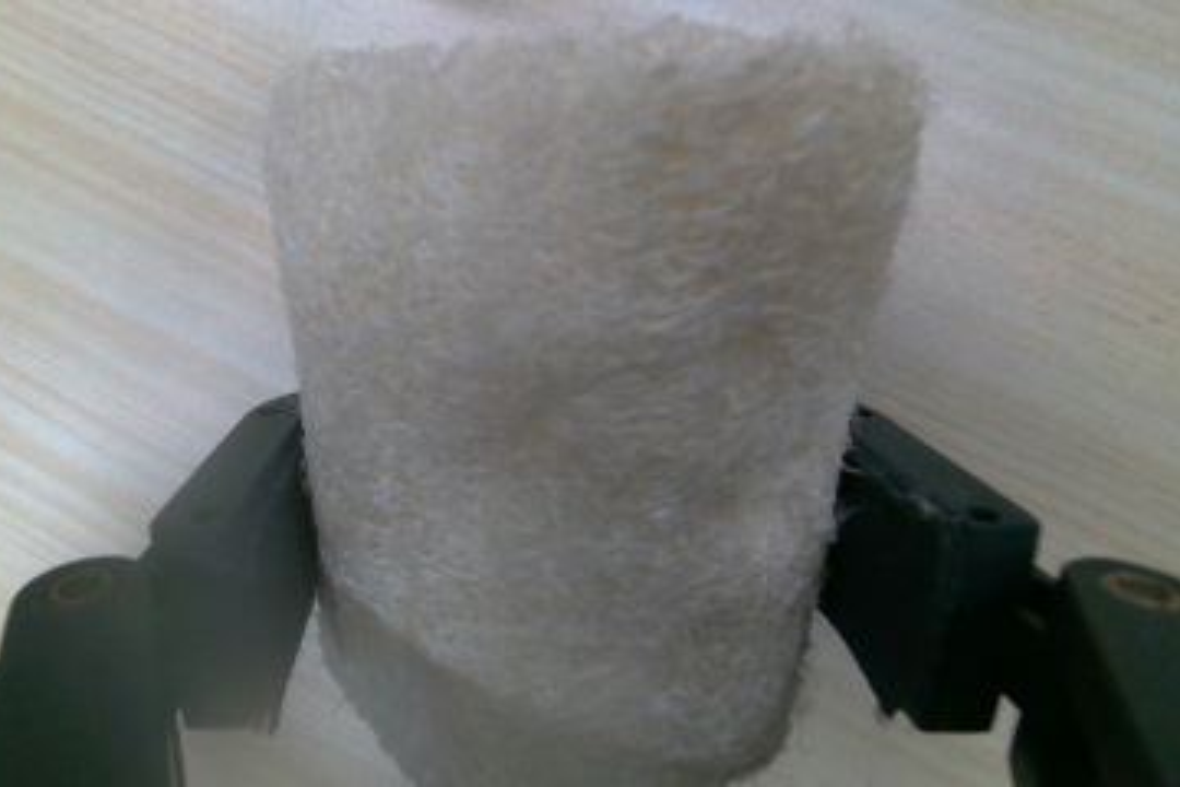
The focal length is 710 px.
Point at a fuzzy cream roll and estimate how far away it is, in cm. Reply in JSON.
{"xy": [591, 211], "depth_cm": 5.2}
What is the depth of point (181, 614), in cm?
6.8
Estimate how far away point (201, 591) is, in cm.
6.7
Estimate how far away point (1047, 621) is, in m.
0.07
